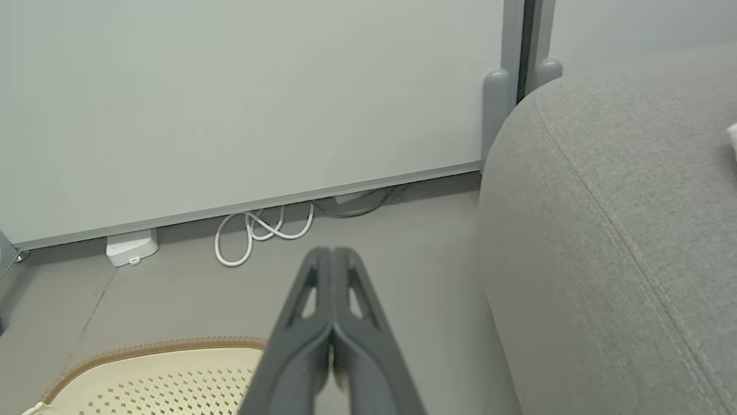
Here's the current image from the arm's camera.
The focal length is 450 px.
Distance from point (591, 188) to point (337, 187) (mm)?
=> 537 mm
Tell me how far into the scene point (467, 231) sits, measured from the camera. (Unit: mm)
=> 790 mm
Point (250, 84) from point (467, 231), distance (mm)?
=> 438 mm
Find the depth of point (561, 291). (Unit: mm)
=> 307 mm
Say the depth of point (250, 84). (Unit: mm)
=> 673 mm
